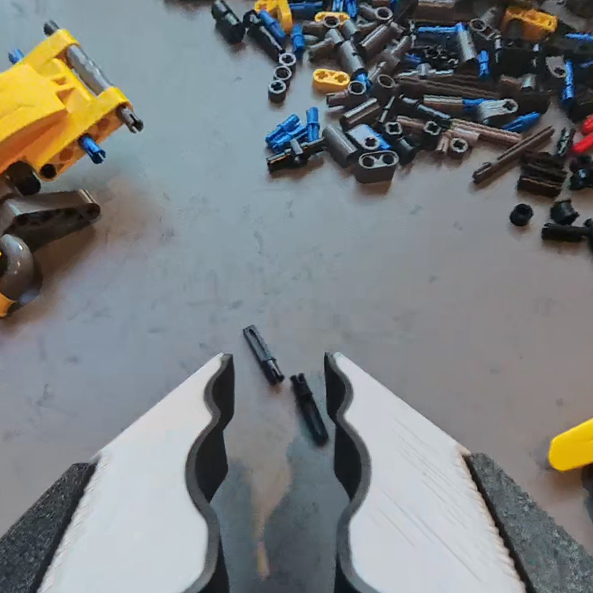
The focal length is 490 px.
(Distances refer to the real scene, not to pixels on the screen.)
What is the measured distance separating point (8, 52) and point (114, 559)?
23.8 cm

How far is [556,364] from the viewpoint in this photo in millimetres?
175

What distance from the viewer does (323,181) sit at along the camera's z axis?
0.690 ft

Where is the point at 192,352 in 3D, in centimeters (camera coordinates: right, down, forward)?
(-3.6, 2.1, 16.9)

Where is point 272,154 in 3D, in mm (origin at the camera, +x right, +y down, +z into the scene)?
(-10, -53, 215)

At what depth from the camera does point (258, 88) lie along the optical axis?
234 millimetres

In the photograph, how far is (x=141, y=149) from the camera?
8.38 inches

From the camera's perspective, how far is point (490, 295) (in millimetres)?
187

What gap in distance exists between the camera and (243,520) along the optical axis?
141mm

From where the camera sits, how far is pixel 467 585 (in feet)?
0.210

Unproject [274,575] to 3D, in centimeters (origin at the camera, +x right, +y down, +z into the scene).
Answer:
(-0.6, 8.4, 13.3)

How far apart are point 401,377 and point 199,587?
0.119 meters

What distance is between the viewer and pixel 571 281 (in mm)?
192

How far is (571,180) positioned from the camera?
213mm
